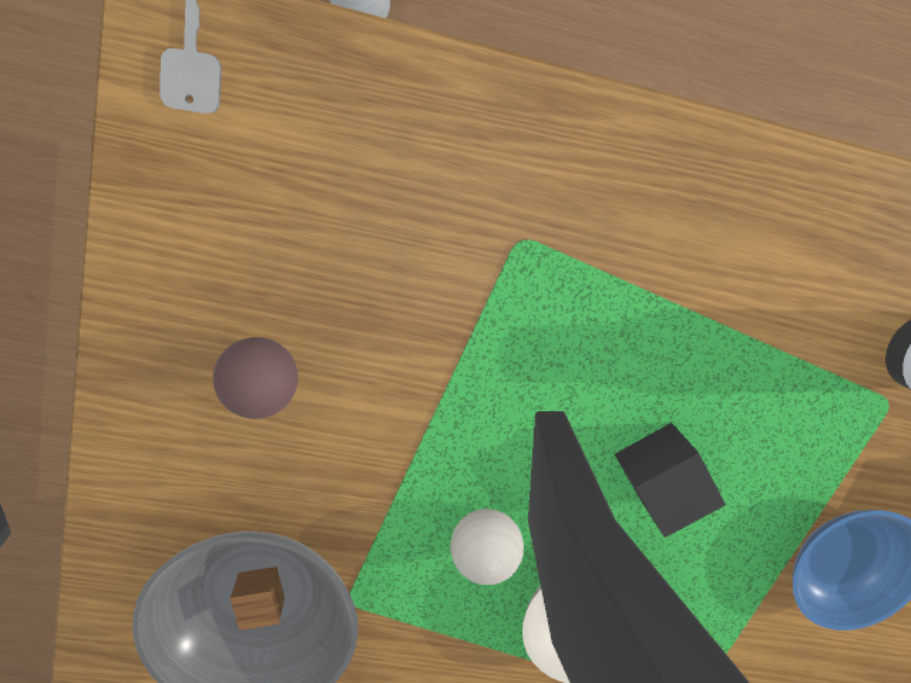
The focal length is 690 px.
vertical distance from gripper axis to the cube at [258, 598] (gripper frame)?
1. 9 inches down
2. 9 inches up
Answer: 1
Let me know if the bowl at [208, 635] or the cube at [669, 480] is nearer to the fingertips.
1. the bowl
2. the cube
Answer: 2
whats the distance gripper tips -> the key at [191, 71]
1. 11 inches
2. 3 inches
3. 5 inches
Answer: 1
